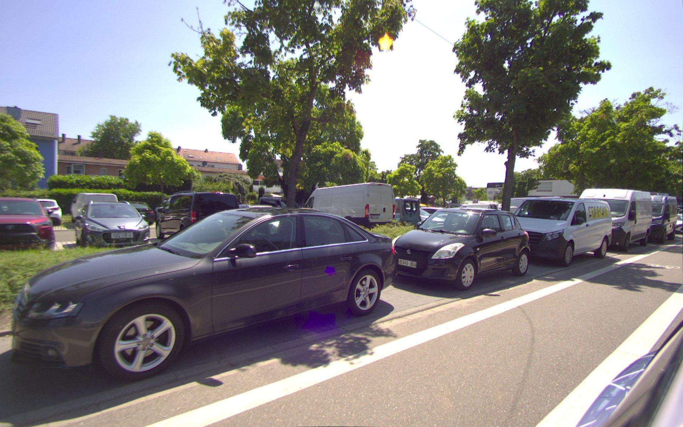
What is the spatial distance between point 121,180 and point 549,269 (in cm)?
3388

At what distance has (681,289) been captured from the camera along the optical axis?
270 inches

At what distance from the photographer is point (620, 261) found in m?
11.0

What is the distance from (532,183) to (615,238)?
5627 cm

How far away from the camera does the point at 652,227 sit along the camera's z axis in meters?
16.5

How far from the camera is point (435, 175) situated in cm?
5244

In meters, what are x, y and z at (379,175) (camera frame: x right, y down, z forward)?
(8.29, -6.29, 69.13)

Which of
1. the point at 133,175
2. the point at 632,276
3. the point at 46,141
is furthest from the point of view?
the point at 46,141

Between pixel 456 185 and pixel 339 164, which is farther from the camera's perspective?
pixel 456 185

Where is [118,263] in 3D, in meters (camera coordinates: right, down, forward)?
(-2.07, 0.49, 3.35)

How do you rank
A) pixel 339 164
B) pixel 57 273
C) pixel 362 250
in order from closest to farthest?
pixel 57 273 → pixel 362 250 → pixel 339 164

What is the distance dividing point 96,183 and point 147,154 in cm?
748

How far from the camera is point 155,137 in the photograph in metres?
28.5

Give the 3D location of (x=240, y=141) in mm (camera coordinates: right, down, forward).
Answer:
(-9536, -6428, 34950)

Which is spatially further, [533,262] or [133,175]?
[133,175]

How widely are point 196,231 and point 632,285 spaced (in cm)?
841

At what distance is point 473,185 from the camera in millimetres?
55952

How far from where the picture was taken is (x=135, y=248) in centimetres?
395

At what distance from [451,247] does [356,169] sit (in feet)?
84.1

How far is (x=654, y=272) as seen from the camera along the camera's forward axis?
889 centimetres

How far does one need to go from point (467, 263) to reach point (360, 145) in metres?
30.4

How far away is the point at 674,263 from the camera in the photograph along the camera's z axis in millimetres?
10532

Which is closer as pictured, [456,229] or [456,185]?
[456,229]
